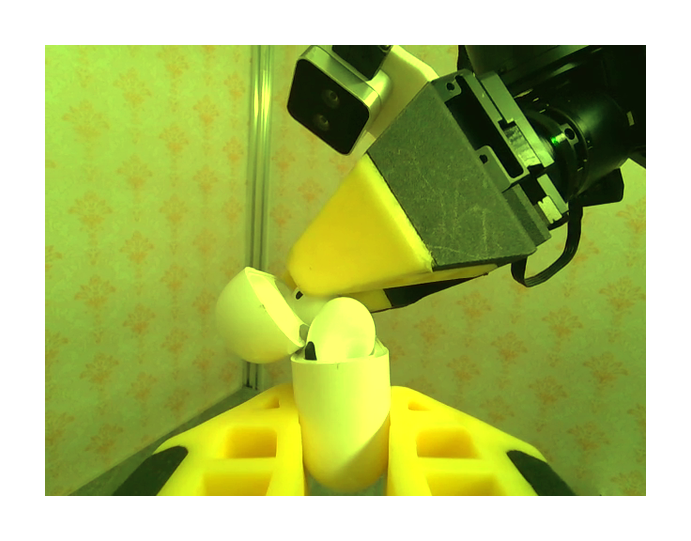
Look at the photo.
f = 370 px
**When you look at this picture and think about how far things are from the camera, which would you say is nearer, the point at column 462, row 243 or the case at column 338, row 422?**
The case at column 338, row 422

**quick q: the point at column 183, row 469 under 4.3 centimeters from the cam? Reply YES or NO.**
NO

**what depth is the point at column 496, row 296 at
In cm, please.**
64.6 centimeters

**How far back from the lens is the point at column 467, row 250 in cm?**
9.7 centimeters

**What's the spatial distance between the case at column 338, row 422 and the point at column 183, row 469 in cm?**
2.8 centimeters

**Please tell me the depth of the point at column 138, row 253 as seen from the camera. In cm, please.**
60.8 centimeters

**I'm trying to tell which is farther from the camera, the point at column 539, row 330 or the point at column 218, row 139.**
The point at column 218, row 139

